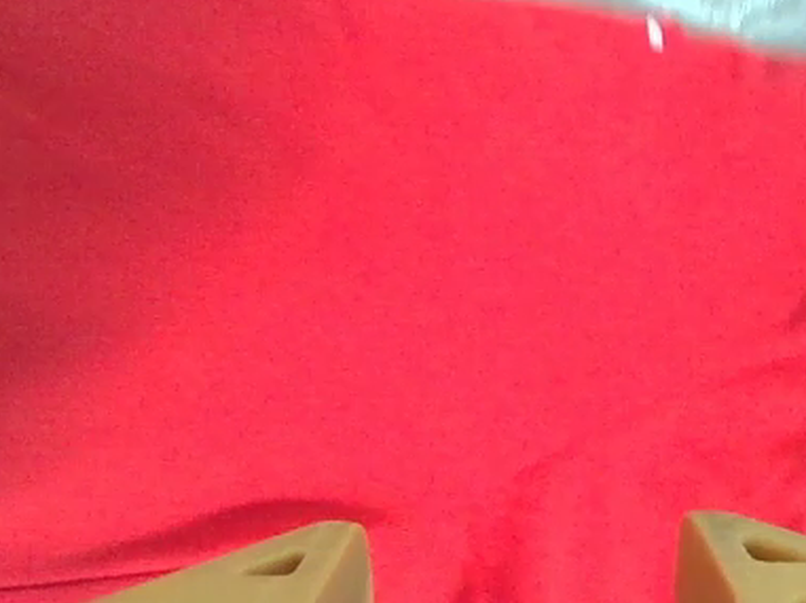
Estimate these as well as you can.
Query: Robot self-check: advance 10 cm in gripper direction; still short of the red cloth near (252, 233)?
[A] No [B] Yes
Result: A
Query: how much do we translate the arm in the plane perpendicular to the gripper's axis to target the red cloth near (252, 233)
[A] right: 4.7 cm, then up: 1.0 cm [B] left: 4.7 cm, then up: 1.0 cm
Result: B
